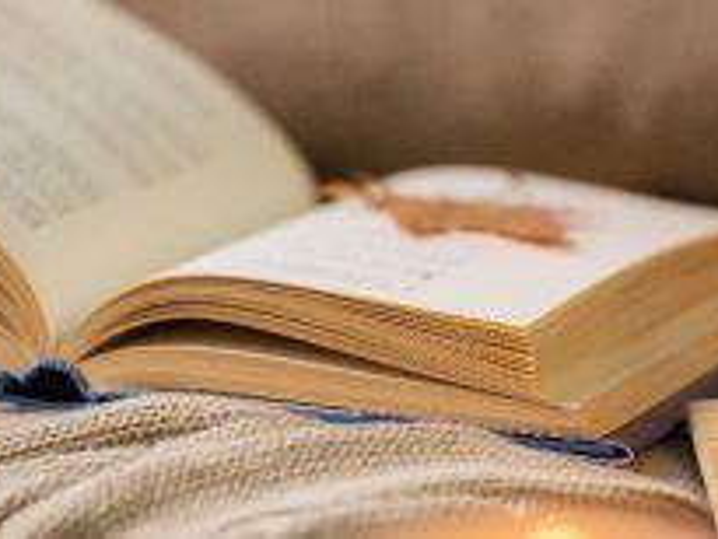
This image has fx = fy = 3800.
Need depth of the dried autumn leaf from the camera. [inches] Answer in JSON.
Answer:
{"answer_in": 37.7}
which is deeper the surface at 12,376 or the surface at 604,166
Answer in JSON.
Answer:
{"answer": "surface at 604,166"}
closer one? the surface at 215,117 / the surface at 590,407
Answer in JSON.
Answer:
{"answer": "surface at 590,407"}
Roughly how far is the surface at 604,166 from the dried autumn leaf near 453,215 in the actual scene? [inches] Answer in JSON.
Answer:
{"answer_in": 4.8}
need distance the blue book cover near 57,379 to the surface at 12,376
[inches] Answer in JSON.
Answer:
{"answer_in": 0.5}
18 in — is the blue book cover closer than that to the camera? Answer in JSON.
Answer:
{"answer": false}
